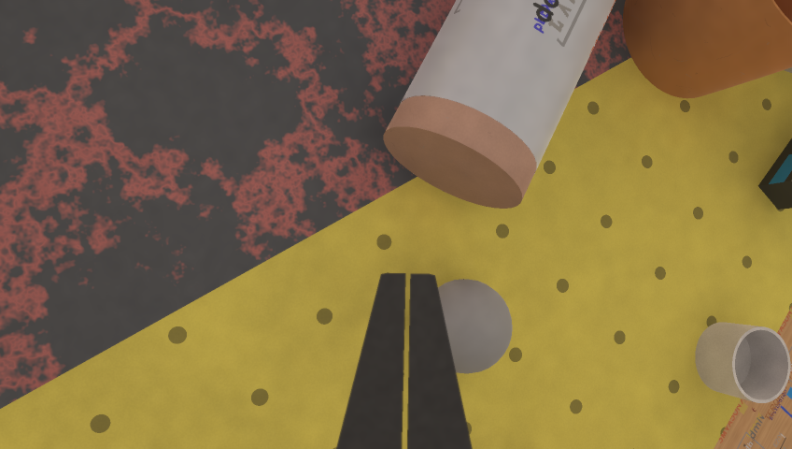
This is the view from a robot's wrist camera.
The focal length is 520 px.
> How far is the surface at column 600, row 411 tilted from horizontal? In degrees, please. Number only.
0
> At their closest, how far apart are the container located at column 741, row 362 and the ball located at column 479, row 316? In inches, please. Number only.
5.2
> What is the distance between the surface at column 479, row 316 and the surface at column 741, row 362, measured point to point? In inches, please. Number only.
7.6
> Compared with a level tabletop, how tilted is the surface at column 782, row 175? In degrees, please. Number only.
90
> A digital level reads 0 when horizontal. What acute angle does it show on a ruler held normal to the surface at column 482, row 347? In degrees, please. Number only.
70
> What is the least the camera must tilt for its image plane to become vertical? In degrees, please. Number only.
74
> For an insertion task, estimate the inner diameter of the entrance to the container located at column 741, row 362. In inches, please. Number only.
1.5
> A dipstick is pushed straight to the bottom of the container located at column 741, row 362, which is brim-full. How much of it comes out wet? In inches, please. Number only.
0.9
